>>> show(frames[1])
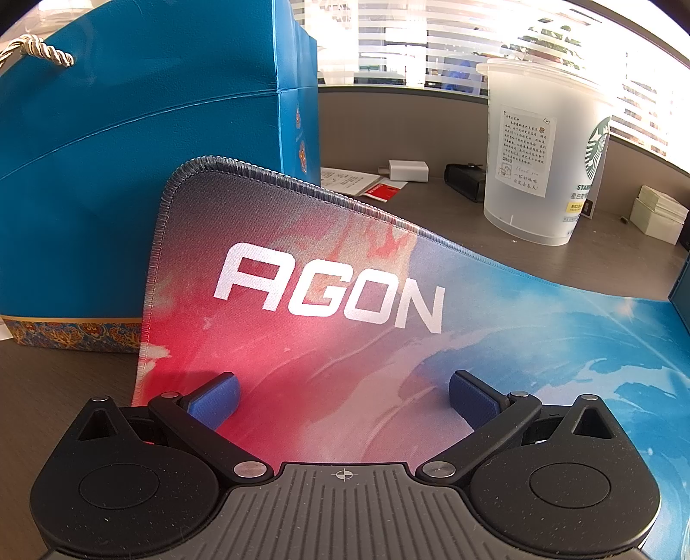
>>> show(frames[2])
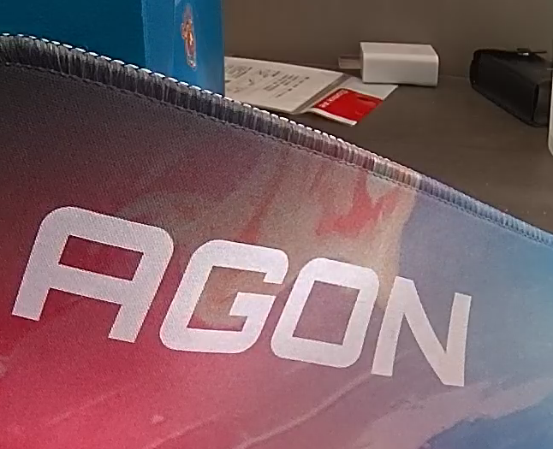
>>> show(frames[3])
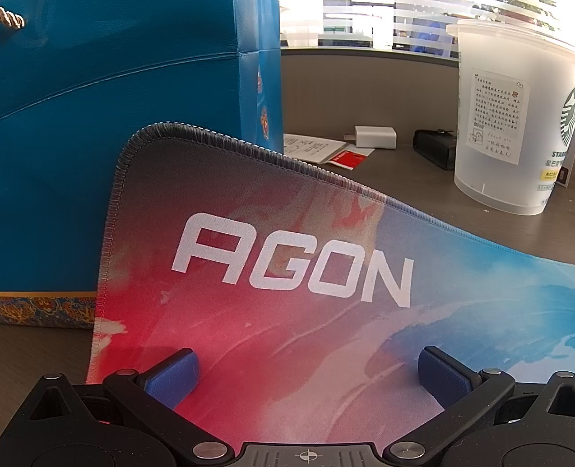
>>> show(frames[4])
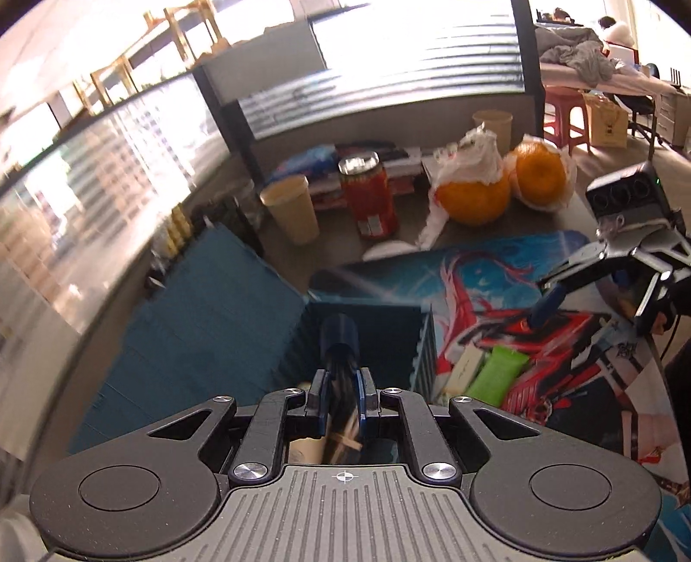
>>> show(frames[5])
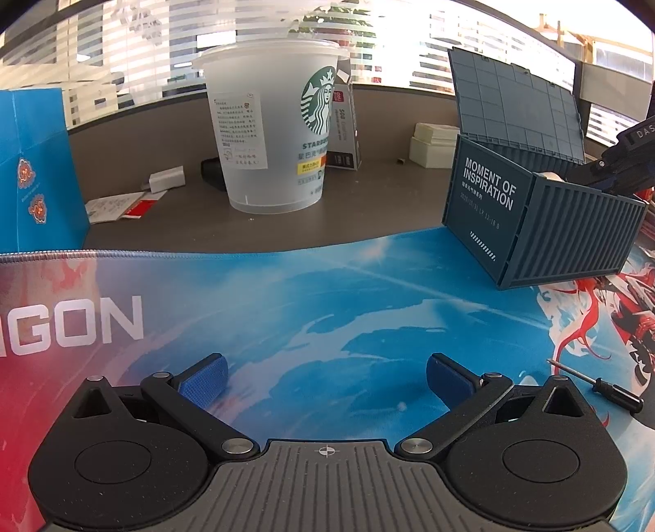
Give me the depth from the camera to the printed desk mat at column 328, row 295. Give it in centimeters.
20.8 cm
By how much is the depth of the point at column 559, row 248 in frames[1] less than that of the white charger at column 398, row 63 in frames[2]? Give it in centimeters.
15.8 cm
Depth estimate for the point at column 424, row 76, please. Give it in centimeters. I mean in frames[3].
39.8 cm
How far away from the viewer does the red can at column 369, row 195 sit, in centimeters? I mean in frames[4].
41.9 cm
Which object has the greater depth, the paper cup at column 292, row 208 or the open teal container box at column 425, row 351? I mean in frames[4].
The paper cup
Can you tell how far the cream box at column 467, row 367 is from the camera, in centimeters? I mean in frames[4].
28.5 cm
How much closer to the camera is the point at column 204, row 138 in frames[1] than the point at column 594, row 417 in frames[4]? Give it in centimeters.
10.6 cm
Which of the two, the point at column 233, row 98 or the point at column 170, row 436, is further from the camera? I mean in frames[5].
The point at column 233, row 98
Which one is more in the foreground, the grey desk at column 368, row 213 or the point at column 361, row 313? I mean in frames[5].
The point at column 361, row 313
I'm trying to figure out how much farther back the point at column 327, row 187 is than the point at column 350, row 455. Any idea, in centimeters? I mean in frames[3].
9.6 cm
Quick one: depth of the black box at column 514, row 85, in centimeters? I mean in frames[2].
40.4 cm
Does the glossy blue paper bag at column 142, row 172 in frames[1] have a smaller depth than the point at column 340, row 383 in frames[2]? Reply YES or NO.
YES
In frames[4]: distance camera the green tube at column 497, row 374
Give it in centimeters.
26.7 cm
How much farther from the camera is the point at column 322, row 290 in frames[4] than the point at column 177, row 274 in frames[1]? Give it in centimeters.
30.5 cm
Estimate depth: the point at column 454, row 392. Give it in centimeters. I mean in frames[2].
17.8 cm
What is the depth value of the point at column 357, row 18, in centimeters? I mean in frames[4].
42.6 cm
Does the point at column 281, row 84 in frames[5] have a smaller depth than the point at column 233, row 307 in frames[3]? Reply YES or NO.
NO
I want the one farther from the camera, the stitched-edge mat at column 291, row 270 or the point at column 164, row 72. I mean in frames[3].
The stitched-edge mat at column 291, row 270
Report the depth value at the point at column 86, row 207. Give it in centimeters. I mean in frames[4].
31.8 cm
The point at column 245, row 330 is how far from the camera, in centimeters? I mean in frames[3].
15.8 cm
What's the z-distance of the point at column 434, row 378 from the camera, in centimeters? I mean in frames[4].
28.7 cm
